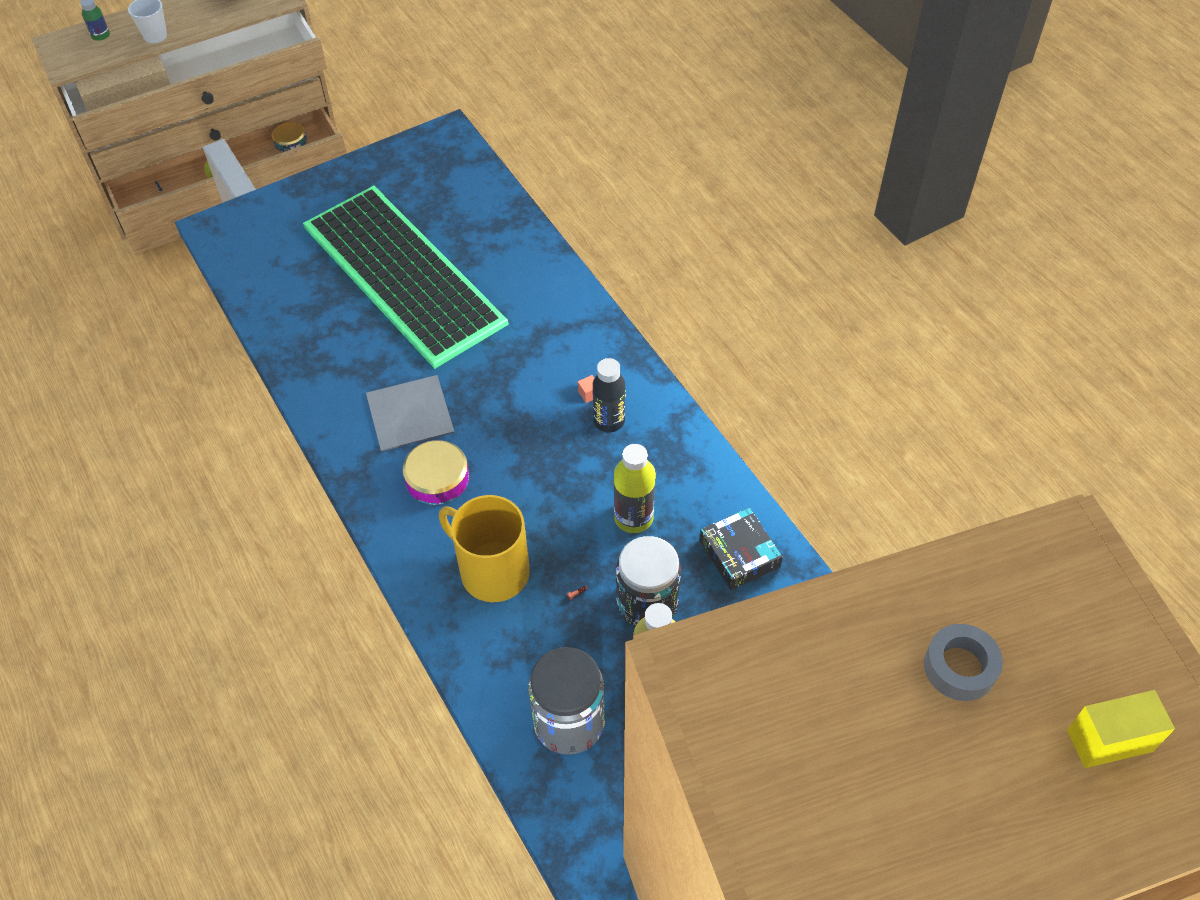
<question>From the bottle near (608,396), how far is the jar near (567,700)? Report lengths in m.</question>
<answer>~0.45 m</answer>
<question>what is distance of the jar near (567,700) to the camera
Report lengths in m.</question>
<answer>It's about 1.37 m away.</answer>
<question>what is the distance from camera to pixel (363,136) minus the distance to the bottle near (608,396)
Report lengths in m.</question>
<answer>Depth difference is 1.79 m.</answer>
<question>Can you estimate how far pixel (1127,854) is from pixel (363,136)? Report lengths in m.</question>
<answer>Approximately 3.01 m.</answer>
